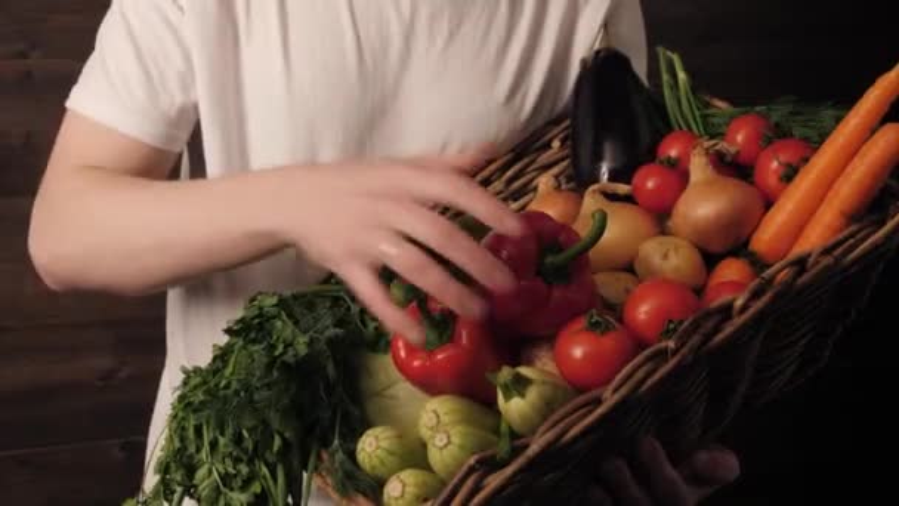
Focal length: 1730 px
Q1. Set the gripper width for the onion at pixel (714, 207): how wide is it?
A1. 0.09 metres

Q2. Ignore everything else; how wide is the red bell pepper at pixel (544, 275)?
A2. 0.11 metres

Q3. Does the dark eggplant fit in 0.2 metres of space side to side?
A3. Yes

